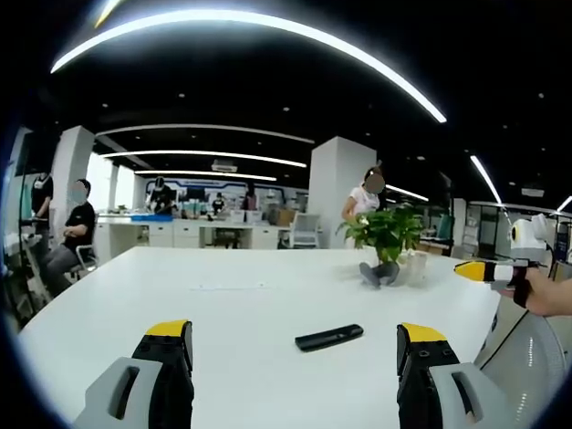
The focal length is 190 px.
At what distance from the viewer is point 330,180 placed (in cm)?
321.5

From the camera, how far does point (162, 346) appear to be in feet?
0.206

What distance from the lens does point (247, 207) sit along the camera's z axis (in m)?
3.844

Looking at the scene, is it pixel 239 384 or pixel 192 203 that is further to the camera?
pixel 192 203

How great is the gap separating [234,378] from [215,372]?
3.1 centimetres

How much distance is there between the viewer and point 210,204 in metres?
5.085

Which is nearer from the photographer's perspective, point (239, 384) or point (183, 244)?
point (239, 384)

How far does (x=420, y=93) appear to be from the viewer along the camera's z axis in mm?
1303

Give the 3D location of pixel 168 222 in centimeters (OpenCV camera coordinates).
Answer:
(-164.6, 7.7, 233.3)

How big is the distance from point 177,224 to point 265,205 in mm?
1707

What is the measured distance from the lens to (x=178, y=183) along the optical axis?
483.3 centimetres

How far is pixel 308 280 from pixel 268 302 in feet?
0.790

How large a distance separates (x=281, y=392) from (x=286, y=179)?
555.7 centimetres

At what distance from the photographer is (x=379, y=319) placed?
0.392m

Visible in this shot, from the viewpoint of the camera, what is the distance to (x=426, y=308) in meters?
0.417

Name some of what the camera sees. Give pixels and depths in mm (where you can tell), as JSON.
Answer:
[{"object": "thin pale strip", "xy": [229, 287], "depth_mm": 571}, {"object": "white pillar", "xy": [334, 190], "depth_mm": 3108}, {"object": "glass vase", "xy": [416, 268]}, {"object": "black remote control", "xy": [328, 339], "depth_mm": 311}, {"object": "green plant", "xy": [388, 233], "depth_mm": 679}, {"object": "white table", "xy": [105, 308]}]

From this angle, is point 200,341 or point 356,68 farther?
point 356,68

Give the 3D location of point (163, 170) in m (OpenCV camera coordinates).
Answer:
(-3.551, -1.342, 4.689)
